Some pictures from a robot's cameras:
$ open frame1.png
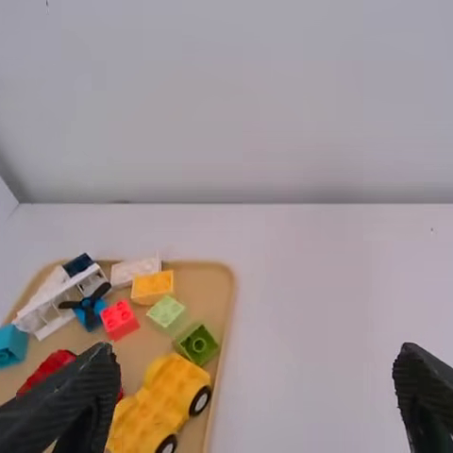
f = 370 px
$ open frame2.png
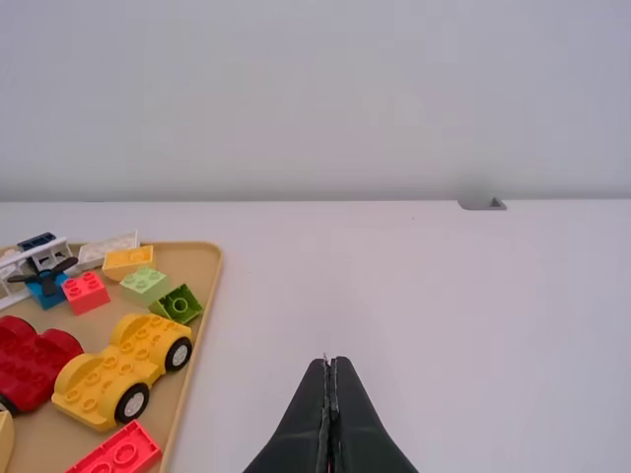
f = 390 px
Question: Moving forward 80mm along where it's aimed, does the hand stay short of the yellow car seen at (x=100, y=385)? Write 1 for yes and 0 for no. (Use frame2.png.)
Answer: 1

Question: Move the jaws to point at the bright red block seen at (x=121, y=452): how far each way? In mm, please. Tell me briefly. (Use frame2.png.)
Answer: Shift 132mm to the left and 160mm down.

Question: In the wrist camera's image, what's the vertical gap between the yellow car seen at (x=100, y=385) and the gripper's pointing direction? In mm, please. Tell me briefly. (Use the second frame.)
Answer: Shift 143mm down to line up.

